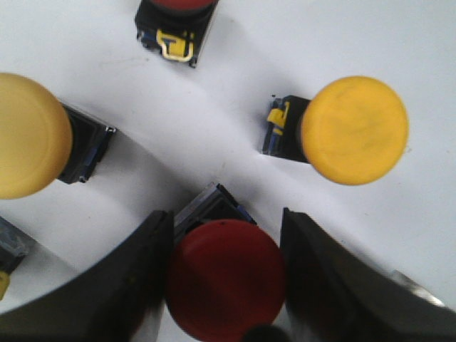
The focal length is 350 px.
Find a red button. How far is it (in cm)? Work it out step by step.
Position in the image: (224, 280)
Edge pixels: (167, 280), (284, 280)
Size in pixels = 284 − 167 = 117 px
Real size ≈ 3.8 cm
Distance from the camera = focal length × real size ÷ size in pixels = 350 × 3.8 ÷ 117 = 11.4 cm
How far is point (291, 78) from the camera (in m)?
0.193
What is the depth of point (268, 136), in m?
0.175
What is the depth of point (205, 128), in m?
0.188
